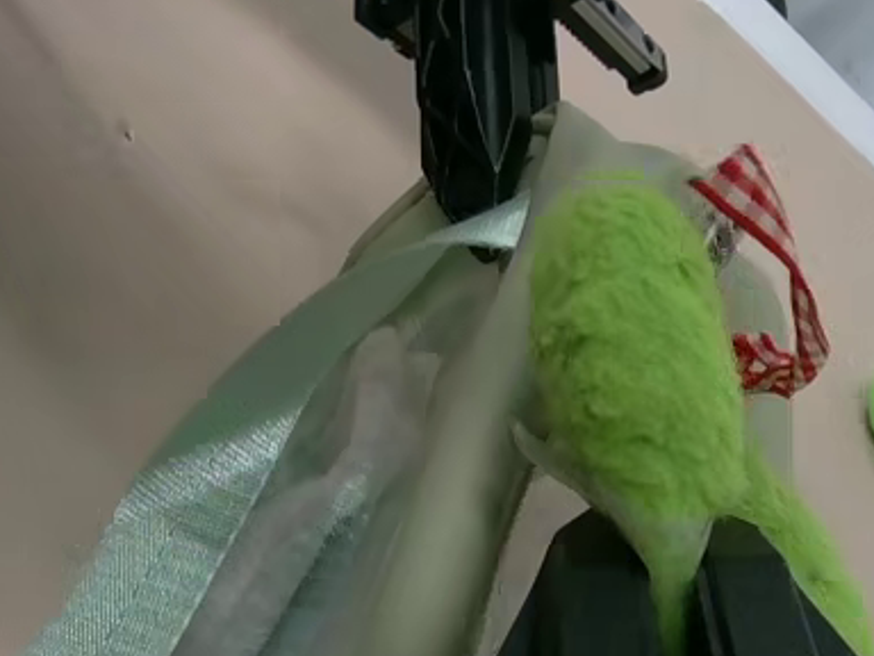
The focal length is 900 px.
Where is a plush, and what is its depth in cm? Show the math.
Location: (617, 370)
Opposite edges: (578, 489), (745, 416)
Apparent size = sqrt((745 - 578)^2 + (489 - 416)^2) = 182 px
Real size: about 1.8 cm
Distance = focal length * real size / apparent size = 900 * 1.8 / 182 = 8.9 cm
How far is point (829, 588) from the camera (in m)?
0.11
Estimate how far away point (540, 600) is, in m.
0.08
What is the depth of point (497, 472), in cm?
10.3
